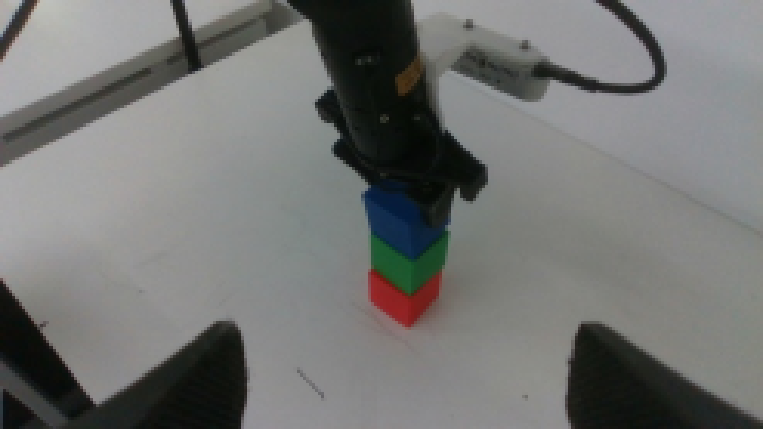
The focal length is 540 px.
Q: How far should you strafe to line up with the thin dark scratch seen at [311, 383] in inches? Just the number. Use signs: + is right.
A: -2.8
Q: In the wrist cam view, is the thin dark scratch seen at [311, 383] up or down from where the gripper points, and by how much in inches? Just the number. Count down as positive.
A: +9.4
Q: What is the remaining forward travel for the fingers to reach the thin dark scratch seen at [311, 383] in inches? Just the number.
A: 11.7
